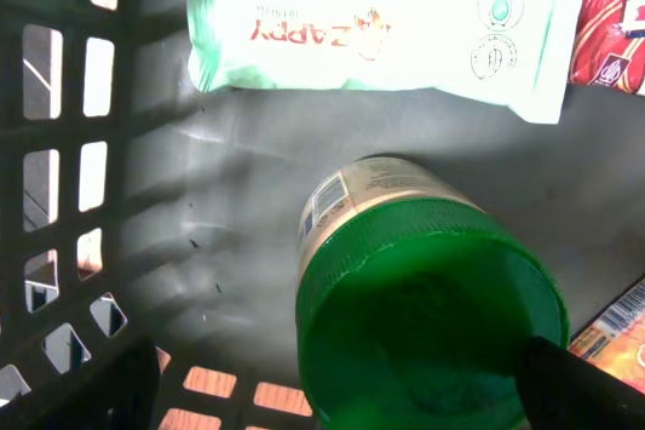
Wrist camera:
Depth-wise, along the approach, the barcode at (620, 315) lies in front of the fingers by 6 cm.
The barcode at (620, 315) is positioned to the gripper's right.
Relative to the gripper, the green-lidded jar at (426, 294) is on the right.
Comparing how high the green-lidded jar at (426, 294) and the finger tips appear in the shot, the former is higher.
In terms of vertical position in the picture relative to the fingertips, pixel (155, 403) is further down.
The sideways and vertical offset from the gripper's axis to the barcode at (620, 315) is 13 cm to the right and 4 cm down.
